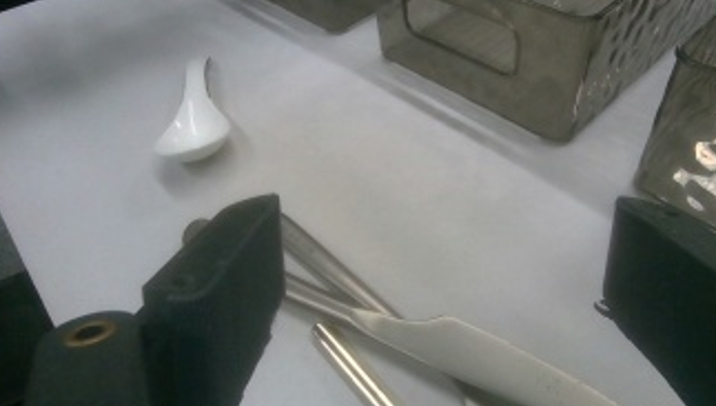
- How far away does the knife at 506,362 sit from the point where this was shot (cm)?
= 17.2
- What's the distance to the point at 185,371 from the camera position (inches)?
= 2.7
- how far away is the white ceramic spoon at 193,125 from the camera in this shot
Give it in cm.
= 29.1
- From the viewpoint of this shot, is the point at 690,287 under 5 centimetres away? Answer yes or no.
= No
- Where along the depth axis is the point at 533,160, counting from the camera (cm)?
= 25.4
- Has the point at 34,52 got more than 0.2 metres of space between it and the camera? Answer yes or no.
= Yes
